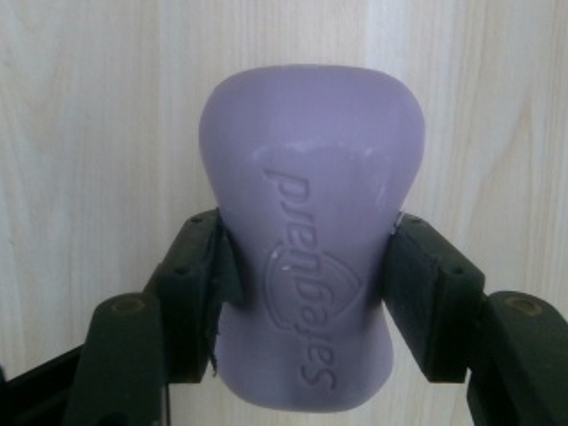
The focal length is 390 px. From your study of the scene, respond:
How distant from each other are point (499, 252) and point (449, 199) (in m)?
0.036

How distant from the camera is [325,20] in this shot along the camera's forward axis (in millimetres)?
154

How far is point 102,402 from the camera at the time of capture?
0.046 m

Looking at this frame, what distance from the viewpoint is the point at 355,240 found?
79 mm

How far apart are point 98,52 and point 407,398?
0.678 feet

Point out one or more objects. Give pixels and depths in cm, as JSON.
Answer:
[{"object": "purple soap bar", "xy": [311, 258], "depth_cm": 8.0}]

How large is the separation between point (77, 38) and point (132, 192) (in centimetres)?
6.3

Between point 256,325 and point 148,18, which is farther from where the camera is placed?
point 148,18

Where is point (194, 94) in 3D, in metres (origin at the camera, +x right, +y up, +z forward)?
(-0.036, 0.048, 0.154)

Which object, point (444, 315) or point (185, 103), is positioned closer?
point (444, 315)

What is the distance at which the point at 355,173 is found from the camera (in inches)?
2.85

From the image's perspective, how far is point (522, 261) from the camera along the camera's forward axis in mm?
183

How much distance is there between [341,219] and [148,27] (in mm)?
121

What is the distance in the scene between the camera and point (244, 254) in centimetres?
8.2

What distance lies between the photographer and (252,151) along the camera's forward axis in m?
0.071

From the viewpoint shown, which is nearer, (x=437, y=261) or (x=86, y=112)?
(x=437, y=261)

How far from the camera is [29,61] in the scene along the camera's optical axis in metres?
0.145

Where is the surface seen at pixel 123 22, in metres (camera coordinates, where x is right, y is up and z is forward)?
(-0.062, 0.074, 0.146)
